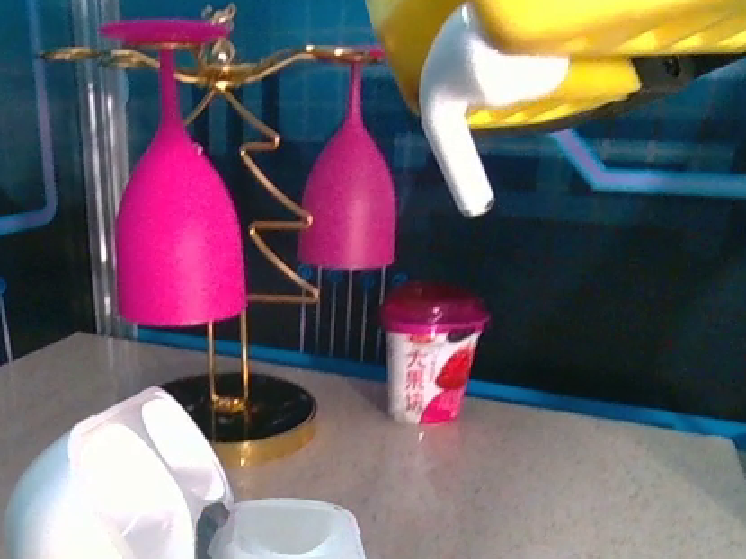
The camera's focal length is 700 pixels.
Find the true width of the pink cup. Give it in cm.
7.2
Please tell me the depth of the pink cup as seen from the camera. Give it in cm.
57.8
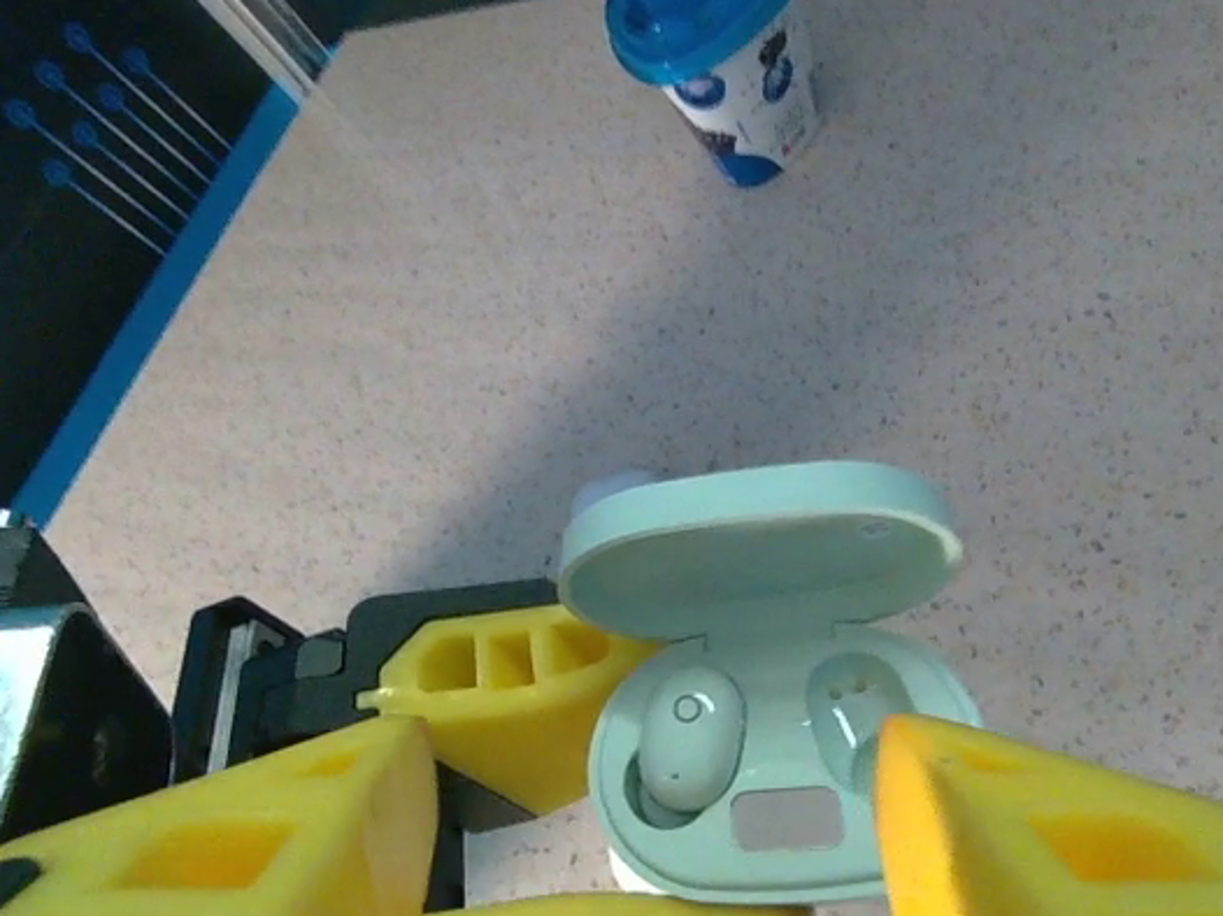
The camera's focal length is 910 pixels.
Find the true width of the earbud near (696, 712). Give it in cm.
1.5
Please tell me the depth of the earbud near (696, 712) as seen from the camera. Give it in cm.
13.7
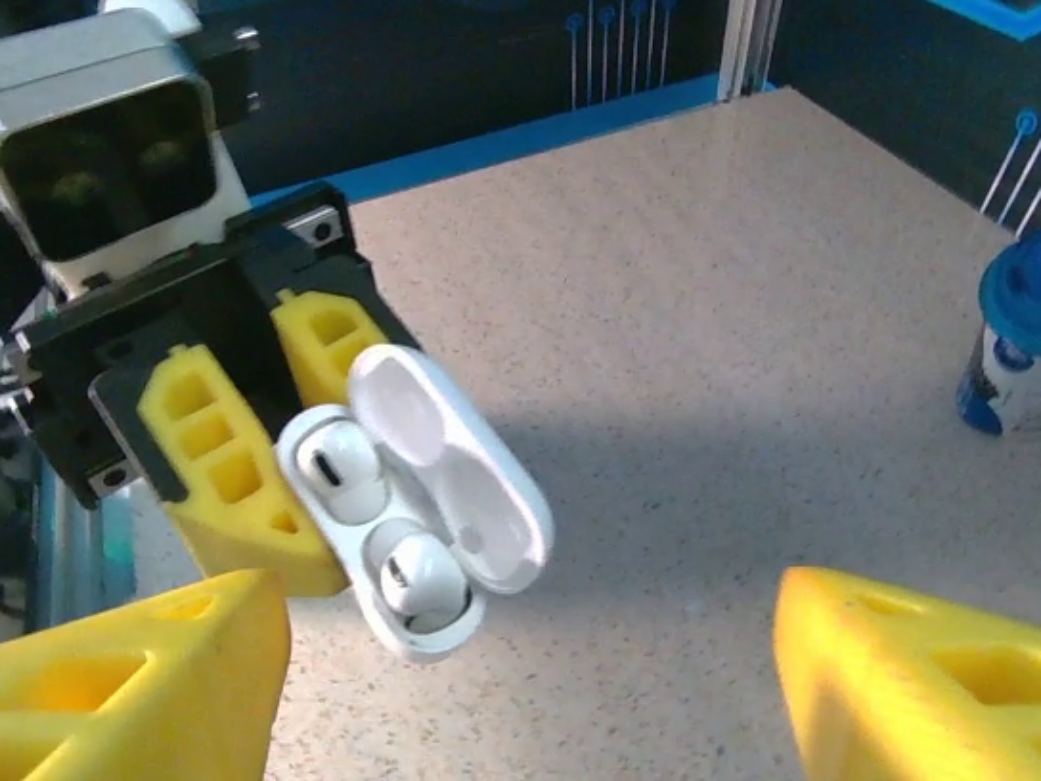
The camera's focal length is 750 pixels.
Find the true width of the tiny white earbud near (425, 588). Give it in cm.
1.5
Please tell me the depth of the white charging case as seen from the camera. Give it in cm.
15.3
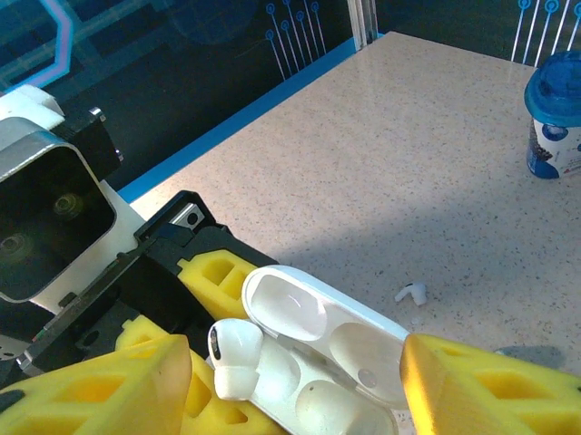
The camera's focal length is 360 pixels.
Please tell me the depth of the earbud near (234, 339) as seen from the camera. Give it in cm.
10.4
